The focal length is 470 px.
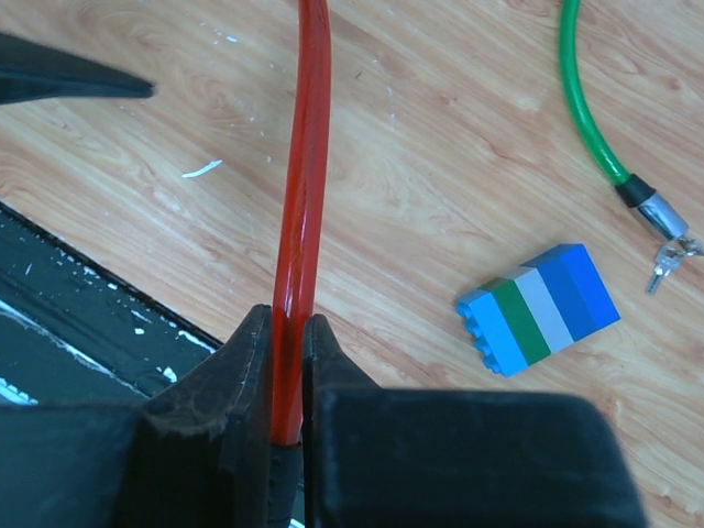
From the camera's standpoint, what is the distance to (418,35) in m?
0.379

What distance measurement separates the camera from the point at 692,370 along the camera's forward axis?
0.408 m

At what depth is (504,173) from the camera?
15.33 inches

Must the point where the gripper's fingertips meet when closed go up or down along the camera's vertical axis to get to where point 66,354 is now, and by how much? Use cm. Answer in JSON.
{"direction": "down", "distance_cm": 5.7}

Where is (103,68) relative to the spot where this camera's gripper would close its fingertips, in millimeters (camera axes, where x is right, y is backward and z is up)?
(-80, -32, 96)

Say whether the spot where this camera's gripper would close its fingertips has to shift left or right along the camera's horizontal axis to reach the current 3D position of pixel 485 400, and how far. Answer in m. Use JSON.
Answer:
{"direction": "right", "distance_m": 0.029}

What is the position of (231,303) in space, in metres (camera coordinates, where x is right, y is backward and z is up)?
(-0.098, -0.377, -0.032)

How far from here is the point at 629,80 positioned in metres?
0.393

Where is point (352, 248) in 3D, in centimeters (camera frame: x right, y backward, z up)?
(0.0, -38.3, 1.3)

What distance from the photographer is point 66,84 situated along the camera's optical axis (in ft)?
0.525

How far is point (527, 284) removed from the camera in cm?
36.2

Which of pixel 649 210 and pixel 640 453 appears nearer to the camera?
pixel 649 210

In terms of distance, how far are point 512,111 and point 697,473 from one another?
33.3 centimetres

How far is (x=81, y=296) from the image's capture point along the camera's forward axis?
367 millimetres

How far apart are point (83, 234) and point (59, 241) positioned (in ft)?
0.072

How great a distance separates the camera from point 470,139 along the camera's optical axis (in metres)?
0.386

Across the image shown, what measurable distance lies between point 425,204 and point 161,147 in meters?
0.217

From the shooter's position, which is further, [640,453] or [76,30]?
[640,453]

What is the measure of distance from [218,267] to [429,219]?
6.88 inches

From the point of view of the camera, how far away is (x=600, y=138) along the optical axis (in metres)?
0.380

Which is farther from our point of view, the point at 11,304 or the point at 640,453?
the point at 640,453

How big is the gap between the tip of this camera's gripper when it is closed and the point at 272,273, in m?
0.235

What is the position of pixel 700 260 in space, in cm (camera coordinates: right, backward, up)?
(28.0, -40.5, 0.3)

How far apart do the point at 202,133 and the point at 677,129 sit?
37.9 centimetres

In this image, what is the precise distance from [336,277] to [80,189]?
22.0 centimetres
